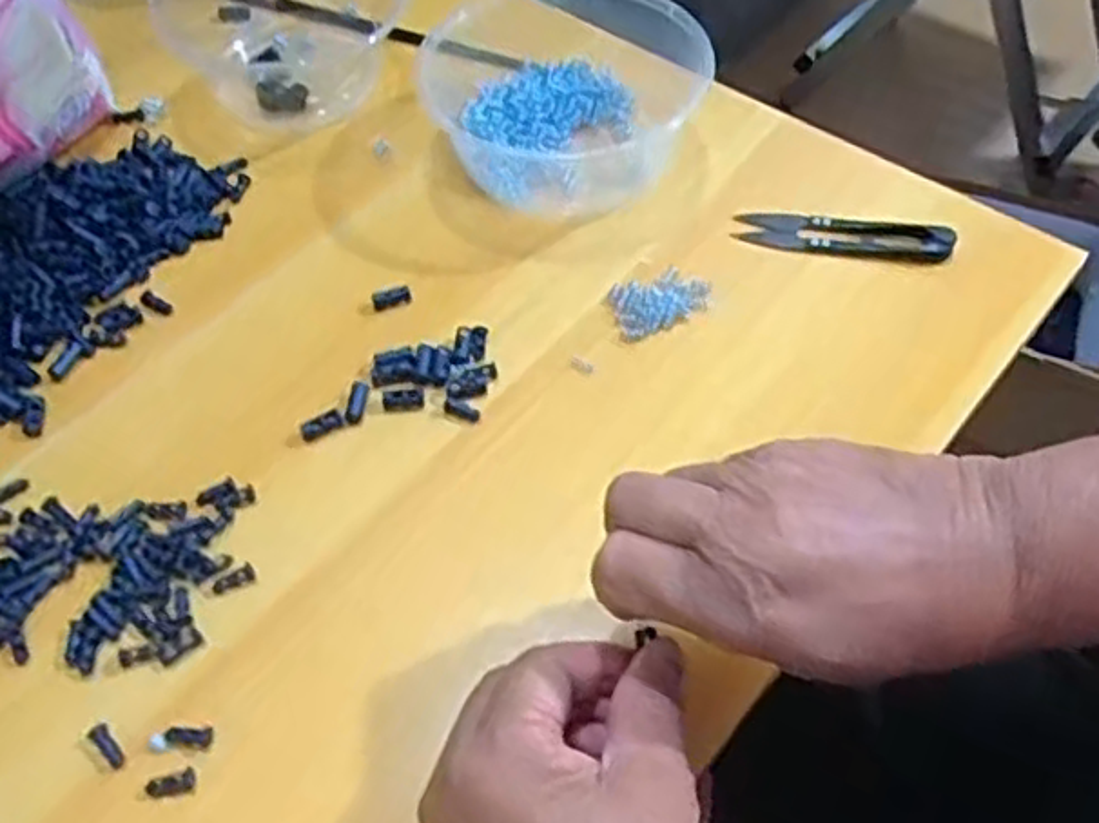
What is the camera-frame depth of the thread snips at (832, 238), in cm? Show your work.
Edges: (734, 220), (957, 239)
Real size parallel to the image plane ≈ 10.9 cm
Size in pixels = √((957 − 734)² + (239 − 220)²) = 224 px
Focal length ≈ 1020 px
Depth = focal length × real size / size in pixels = 1020 × 10.9 / 224 = 49.6 cm
